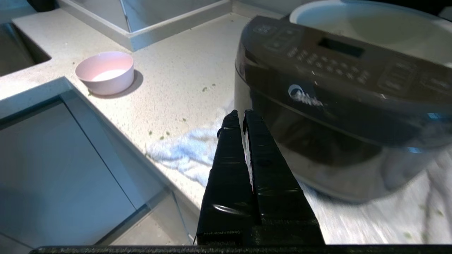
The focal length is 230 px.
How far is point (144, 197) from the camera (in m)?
0.981
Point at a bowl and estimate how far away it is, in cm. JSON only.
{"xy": [104, 71], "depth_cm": 53.2}
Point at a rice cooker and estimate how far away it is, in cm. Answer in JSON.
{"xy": [344, 82], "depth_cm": 18.9}
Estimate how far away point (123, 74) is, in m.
0.466
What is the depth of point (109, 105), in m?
0.464
